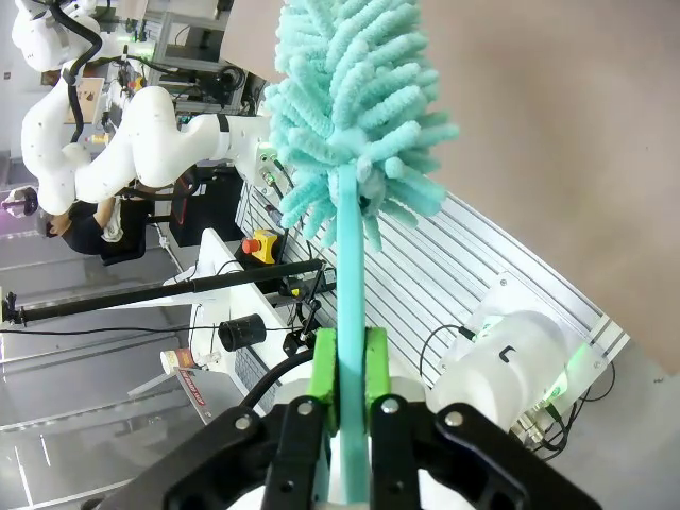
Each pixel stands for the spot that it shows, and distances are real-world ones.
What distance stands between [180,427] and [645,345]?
3.349 metres

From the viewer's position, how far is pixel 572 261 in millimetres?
392

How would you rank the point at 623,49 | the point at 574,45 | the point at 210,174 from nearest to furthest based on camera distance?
1. the point at 623,49
2. the point at 574,45
3. the point at 210,174

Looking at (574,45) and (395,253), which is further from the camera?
(395,253)

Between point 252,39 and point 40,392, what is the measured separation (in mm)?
3372

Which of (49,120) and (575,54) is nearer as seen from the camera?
(575,54)

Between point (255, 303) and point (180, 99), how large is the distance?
1805 millimetres

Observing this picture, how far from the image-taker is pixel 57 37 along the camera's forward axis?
0.511 metres

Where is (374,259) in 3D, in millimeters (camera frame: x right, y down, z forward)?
(76, -5, 812)

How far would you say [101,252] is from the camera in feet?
8.303

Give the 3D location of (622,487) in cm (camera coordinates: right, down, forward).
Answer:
(108.7, 86.3, 99.0)

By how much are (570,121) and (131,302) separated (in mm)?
640

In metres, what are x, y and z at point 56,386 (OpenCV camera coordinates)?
(-2.510, 1.105, 2.636)

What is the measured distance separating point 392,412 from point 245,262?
1.003 meters

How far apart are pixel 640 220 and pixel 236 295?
0.987 m

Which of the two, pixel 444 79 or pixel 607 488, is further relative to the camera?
pixel 607 488

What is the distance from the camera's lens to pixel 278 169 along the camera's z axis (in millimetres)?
963

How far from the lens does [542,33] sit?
361 millimetres

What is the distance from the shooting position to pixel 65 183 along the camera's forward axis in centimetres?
78.5

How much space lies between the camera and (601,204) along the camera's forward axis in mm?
355

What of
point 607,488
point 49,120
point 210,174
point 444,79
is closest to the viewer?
point 444,79

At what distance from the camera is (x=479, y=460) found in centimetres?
8.1

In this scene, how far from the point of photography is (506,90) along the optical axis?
41.6 cm
